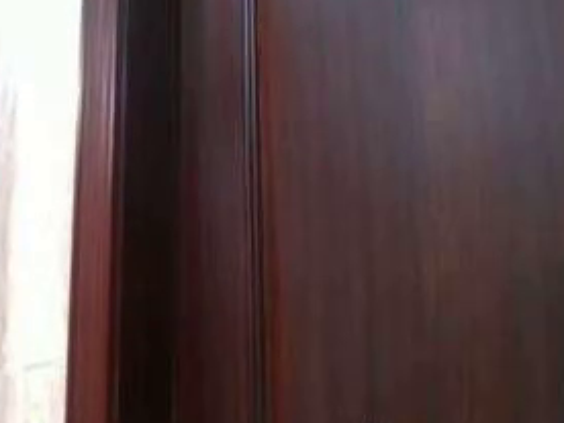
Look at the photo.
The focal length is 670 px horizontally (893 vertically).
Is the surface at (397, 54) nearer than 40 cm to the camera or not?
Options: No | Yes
No
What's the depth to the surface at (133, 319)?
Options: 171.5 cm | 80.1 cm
80.1 cm
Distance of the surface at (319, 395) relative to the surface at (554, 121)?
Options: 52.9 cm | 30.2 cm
30.2 cm
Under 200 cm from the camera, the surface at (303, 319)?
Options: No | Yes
Yes
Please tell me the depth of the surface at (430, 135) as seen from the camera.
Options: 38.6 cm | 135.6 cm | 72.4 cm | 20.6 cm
72.4 cm
